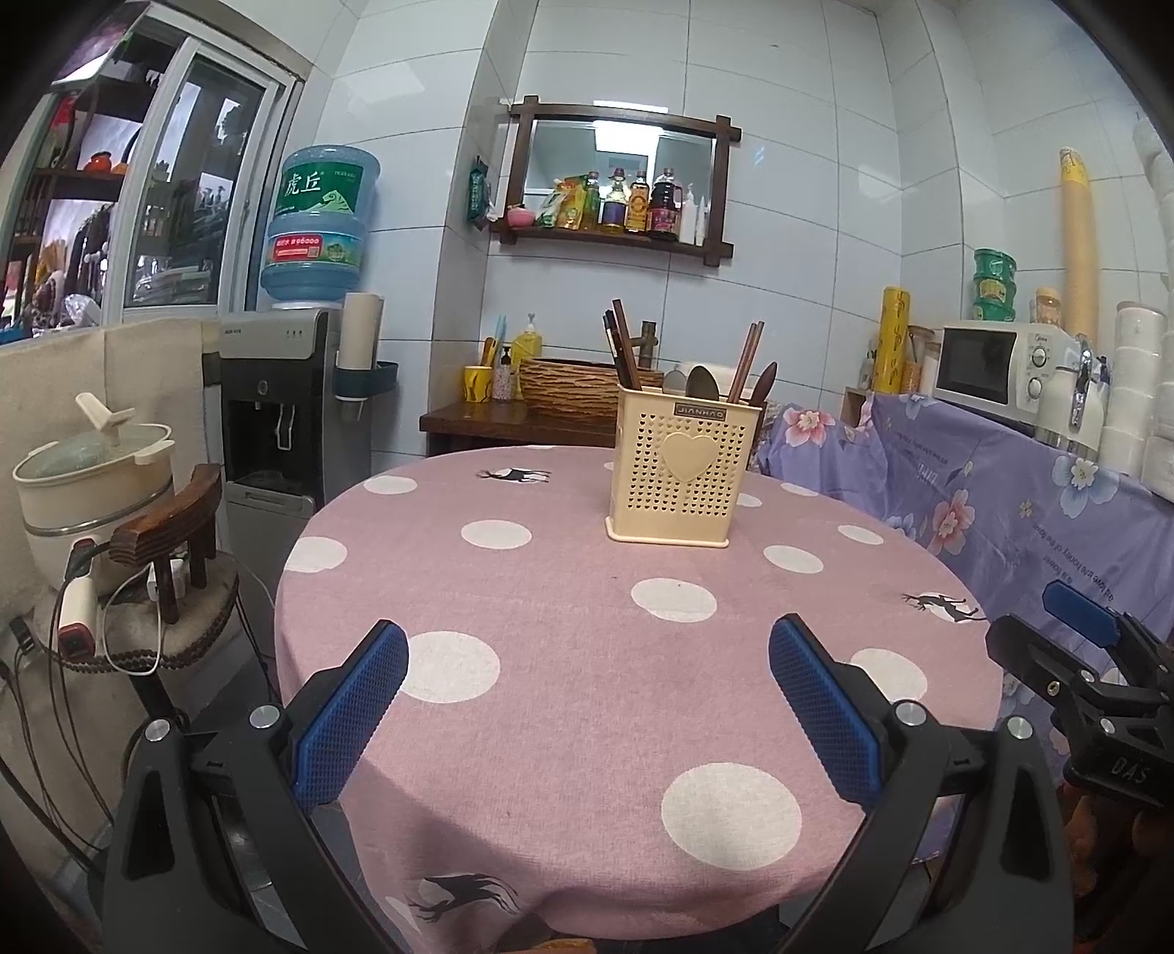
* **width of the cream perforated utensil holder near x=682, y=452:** 13.5 centimeters
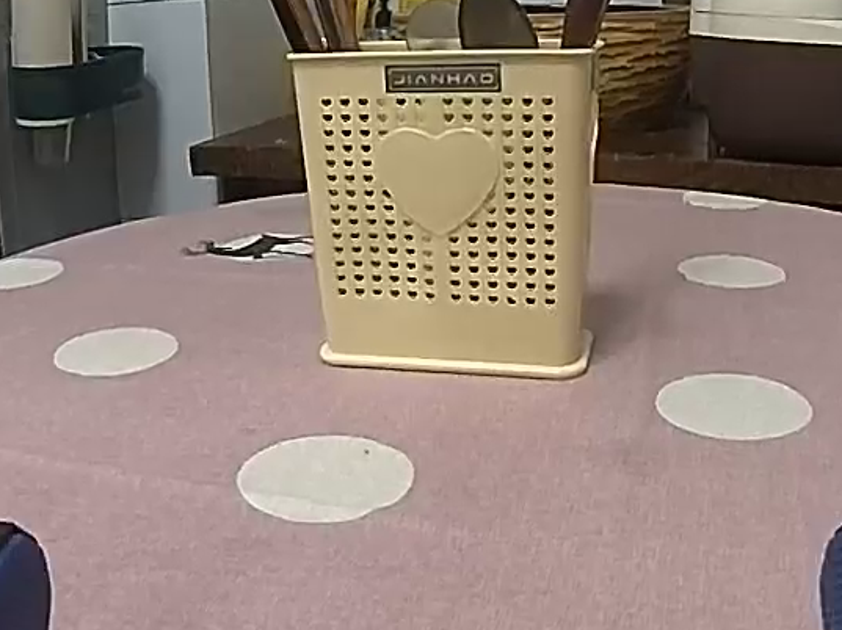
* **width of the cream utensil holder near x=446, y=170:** 13.2 centimeters
